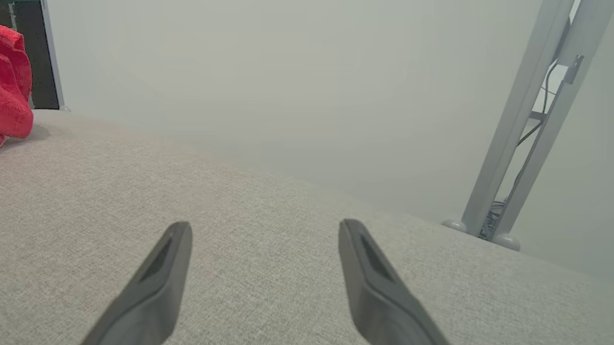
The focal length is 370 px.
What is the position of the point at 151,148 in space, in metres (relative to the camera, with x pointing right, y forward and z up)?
(-0.176, 0.398, 0.028)

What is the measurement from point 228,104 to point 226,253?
0.520 m

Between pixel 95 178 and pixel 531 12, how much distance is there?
0.532 metres

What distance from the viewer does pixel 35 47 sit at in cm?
143.8

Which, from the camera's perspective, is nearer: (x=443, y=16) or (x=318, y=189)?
(x=318, y=189)

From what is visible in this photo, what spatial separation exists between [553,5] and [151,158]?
1.648 ft

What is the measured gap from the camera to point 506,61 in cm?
51.5

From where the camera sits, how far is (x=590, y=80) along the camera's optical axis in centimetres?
48.9

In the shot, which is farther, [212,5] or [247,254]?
[212,5]

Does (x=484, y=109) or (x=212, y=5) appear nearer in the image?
(x=484, y=109)

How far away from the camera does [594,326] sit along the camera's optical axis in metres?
0.226

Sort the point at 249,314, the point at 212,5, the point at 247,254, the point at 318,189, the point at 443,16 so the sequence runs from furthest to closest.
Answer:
the point at 212,5 → the point at 443,16 → the point at 318,189 → the point at 247,254 → the point at 249,314

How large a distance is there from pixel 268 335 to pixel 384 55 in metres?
0.486

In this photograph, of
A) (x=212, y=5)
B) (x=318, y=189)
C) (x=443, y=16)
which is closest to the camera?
(x=318, y=189)

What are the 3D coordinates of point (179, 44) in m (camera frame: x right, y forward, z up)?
(-0.247, 0.700, 0.248)

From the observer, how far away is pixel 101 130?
1.437 ft

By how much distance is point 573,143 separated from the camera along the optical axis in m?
0.515

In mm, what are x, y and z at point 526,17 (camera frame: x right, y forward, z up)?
(268, 491, 190)

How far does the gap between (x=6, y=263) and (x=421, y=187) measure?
1.814ft

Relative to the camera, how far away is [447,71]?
544 mm

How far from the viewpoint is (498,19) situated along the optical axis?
1.648 feet

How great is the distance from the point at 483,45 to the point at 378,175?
23.4 centimetres

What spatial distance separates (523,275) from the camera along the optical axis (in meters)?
0.269
